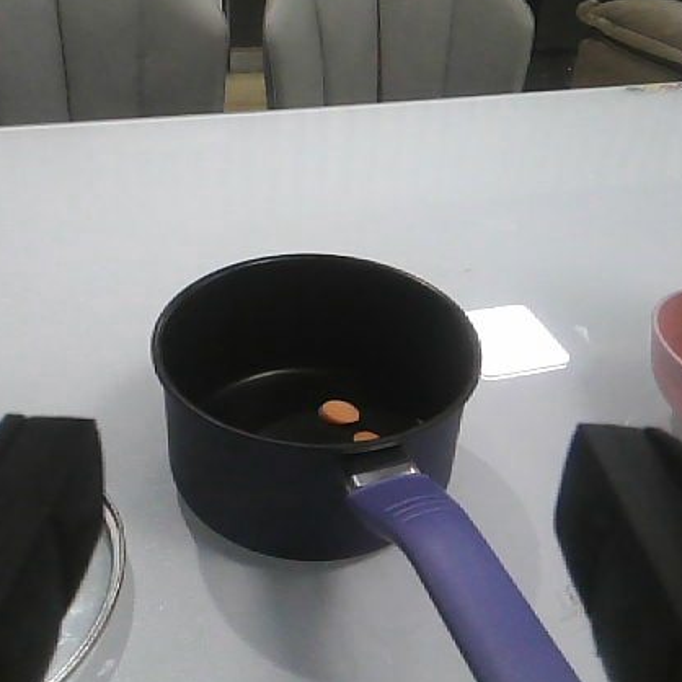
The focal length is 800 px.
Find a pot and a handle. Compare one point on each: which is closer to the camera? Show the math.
Pot: pixel (274, 336), depth ≈ 50.8 cm
Handle: pixel (521, 671), depth ≈ 24.9 cm
Depths: 24.9 < 50.8
Answer: handle
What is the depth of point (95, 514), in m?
0.101
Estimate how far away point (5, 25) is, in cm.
123.6
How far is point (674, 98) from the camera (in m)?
1.060
